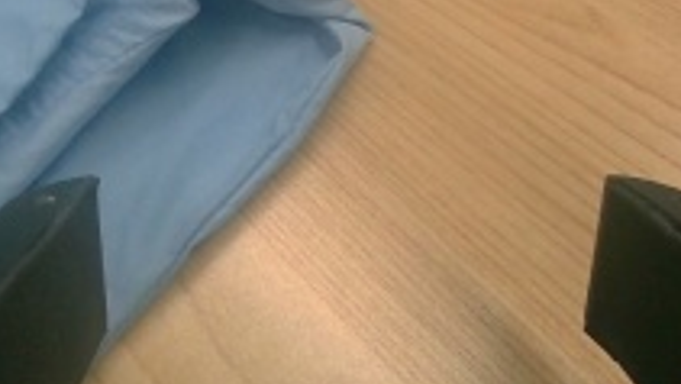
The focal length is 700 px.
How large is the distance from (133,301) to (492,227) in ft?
0.216

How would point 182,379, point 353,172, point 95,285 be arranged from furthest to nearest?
point 353,172 > point 182,379 > point 95,285

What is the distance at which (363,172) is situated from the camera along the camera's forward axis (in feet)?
0.452

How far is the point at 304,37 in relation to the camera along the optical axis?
0.487 feet

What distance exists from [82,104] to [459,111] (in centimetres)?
7.5

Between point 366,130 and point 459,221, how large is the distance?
27 millimetres

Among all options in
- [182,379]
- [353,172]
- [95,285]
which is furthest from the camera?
[353,172]

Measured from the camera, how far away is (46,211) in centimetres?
8.0

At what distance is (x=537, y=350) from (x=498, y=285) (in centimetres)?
1.3

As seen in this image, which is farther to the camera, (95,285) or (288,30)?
(288,30)

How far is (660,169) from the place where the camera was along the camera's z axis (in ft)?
0.467

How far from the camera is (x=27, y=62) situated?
117mm

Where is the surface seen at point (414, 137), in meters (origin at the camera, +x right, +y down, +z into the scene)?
(0.015, -0.011, 0.143)

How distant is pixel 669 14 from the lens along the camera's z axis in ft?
0.544

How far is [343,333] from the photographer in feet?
0.394

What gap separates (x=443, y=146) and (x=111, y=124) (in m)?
0.066

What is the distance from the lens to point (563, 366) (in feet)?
0.393

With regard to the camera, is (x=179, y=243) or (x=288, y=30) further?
(x=288, y=30)

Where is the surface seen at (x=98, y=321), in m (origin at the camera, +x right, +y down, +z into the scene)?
(-0.032, 0.017, 0.090)

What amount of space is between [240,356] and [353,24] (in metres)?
0.075

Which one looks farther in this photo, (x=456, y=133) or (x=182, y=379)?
(x=456, y=133)

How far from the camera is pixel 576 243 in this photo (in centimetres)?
13.2

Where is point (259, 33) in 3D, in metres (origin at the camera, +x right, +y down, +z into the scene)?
(-0.017, -0.034, 0.148)
